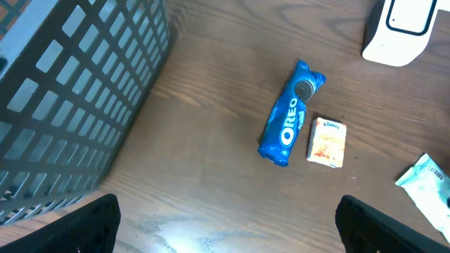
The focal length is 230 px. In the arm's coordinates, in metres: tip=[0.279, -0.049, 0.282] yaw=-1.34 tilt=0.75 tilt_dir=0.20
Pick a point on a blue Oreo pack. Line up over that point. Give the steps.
Blue Oreo pack: at (286, 119)
Where the gripper would land: (219, 198)
Error right in the image ≈ 0.110 m
Error up in the image ≈ 0.130 m
Image right, in the arm's axes = (cos(yaw), sin(yaw)) = (cos(-1.34), sin(-1.34)) = (0.229, -0.973)
Image up, in the arm's axes = (-sin(yaw), cos(yaw)) = (0.973, 0.229)
Move = error right * image right + error up * image up = 0.110 * (0.229, -0.973) + 0.130 * (0.973, 0.229) = (0.152, -0.077) m
New position = tip + move = (0.279, -0.049) + (0.152, -0.077) = (0.431, -0.126) m
Distance to move = sqrt(0.152^2 + (-0.077)^2) = 0.170 m
Lined up already (within 0.02 m)? 0.170 >= 0.02, so no
